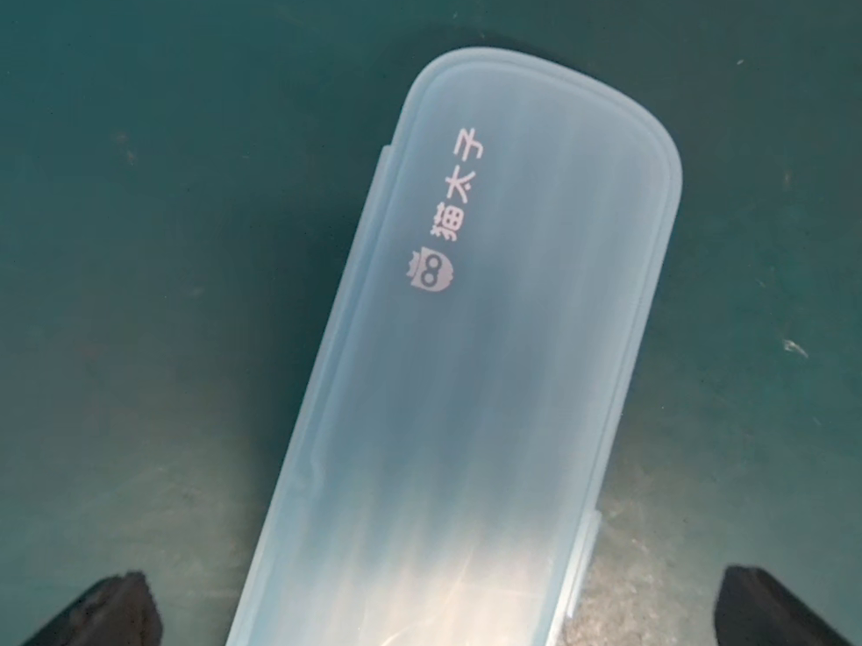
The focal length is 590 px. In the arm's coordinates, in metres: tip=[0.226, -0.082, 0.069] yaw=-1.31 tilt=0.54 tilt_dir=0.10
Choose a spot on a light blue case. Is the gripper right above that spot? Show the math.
Light blue case: at (480, 372)
Going straight down, the gripper lands at: (414, 468)
Offset right in the image ≈ 0.018 m
Offset up in the image ≈ 0.023 m
Image right, in the arm's axes = (cos(yaw), sin(yaw)) = (cos(-1.31), sin(-1.31)) = (0.258, -0.966)
Image up, in the arm's axes = (-sin(yaw), cos(yaw)) = (0.966, 0.258)
Move = offset right · image right + offset up · image up = 0.018 · (0.258, -0.966) + 0.023 · (0.966, 0.258) = (0.027, -0.011) m
Goal = tip + move = (0.226, -0.082) + (0.027, -0.011) = (0.253, -0.093) m
Length of the move = √(0.027² + (-0.011)²) = 0.029 m
Lined up (within 0.02 m)? 0.029 ≥ 0.02, so no
